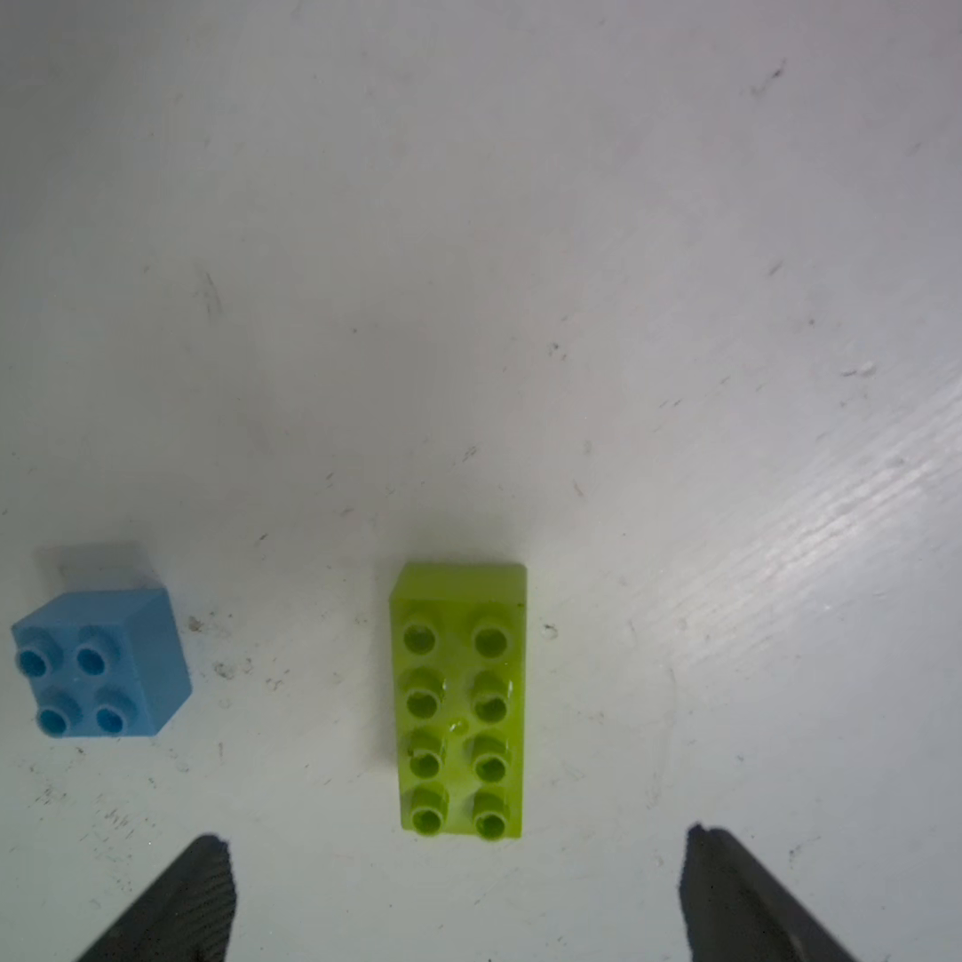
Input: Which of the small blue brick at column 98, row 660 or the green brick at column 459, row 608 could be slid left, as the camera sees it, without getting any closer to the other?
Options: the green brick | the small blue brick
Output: the small blue brick
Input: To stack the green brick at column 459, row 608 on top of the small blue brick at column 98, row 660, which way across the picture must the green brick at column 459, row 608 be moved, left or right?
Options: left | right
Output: left
